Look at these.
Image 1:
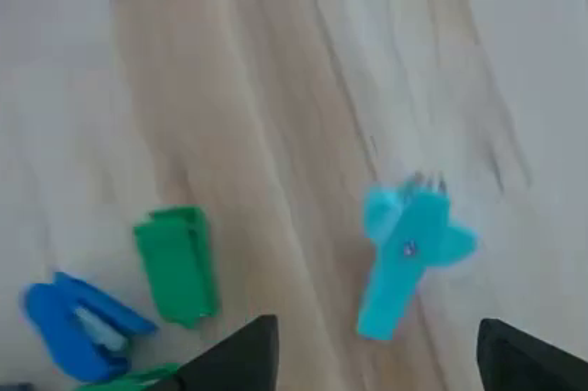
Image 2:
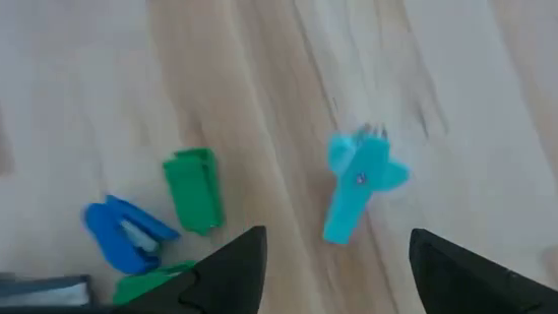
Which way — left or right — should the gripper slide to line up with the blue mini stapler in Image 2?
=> Left
